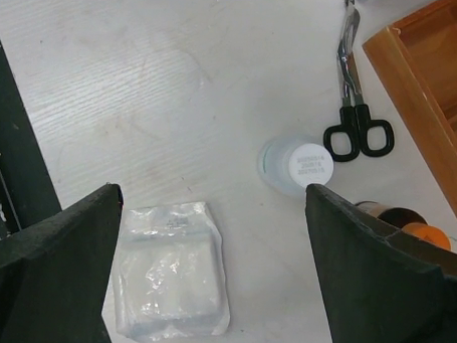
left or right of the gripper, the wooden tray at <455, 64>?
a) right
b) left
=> a) right
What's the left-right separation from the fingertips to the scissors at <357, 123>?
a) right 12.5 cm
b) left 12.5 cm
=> a) right 12.5 cm
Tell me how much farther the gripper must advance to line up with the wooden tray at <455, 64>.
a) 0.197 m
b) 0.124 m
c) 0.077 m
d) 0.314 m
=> a) 0.197 m
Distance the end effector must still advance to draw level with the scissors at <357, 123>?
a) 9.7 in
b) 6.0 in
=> b) 6.0 in
